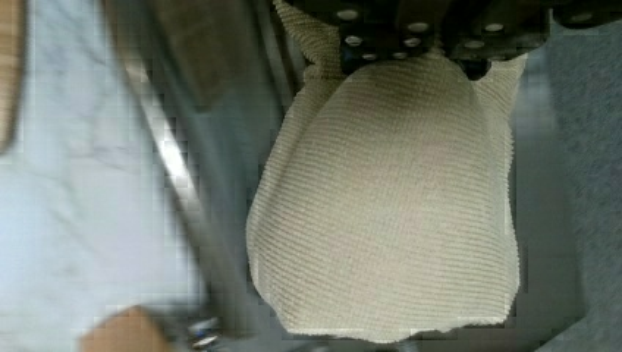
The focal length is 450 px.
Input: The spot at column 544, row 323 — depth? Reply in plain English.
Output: Estimated at 0.303 metres.
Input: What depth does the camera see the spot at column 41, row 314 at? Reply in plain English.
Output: 0.351 metres, roughly.
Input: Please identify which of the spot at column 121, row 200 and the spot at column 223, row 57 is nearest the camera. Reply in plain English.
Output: The spot at column 223, row 57, it seems.
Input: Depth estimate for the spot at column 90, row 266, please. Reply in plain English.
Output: The camera is 0.364 metres from the spot at column 90, row 266.
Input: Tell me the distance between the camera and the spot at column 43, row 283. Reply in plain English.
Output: Estimated at 0.350 metres.
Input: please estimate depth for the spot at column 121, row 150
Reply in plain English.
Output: Depth: 0.371 metres.
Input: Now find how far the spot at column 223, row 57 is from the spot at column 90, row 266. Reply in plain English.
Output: I'd say 0.246 metres.
